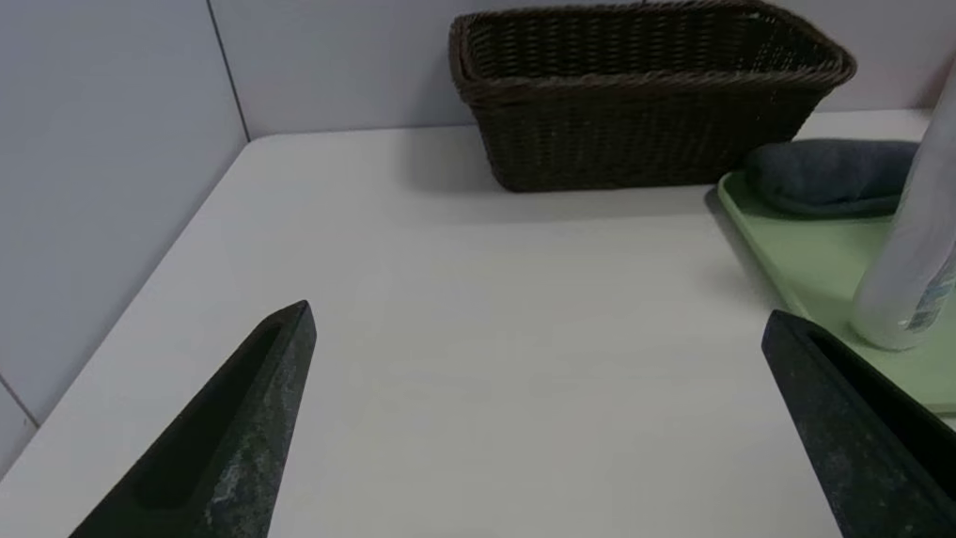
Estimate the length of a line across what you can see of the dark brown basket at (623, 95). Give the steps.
Actual size: about 25.9 cm
Edges: (466, 103), (837, 85)
Apparent size = sqrt((837 - 466)^2 + (103 - 85)^2) = 371 px
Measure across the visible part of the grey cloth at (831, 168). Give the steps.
Actual size: about 5.3 cm
Edges: (831, 139), (831, 215)
Apparent size = 215 - 139 = 76 px
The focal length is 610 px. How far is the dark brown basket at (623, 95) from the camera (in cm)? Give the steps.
Depth = focal length * actual size / apparent size = 610 * 25.9 / 371 = 42.6 cm
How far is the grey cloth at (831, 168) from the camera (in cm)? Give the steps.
Depth = focal length * actual size / apparent size = 610 * 5.3 / 76 = 42.5 cm
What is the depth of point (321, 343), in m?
0.367
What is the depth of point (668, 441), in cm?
29.8
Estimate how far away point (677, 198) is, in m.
0.491
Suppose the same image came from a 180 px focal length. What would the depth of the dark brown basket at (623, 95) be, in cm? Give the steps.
Depth = focal length * actual size / apparent size = 180 * 25.9 / 371 = 12.6 cm
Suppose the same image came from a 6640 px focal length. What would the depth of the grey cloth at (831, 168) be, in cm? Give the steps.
Depth = focal length * actual size / apparent size = 6640 * 5.3 / 76 = 463.1 cm
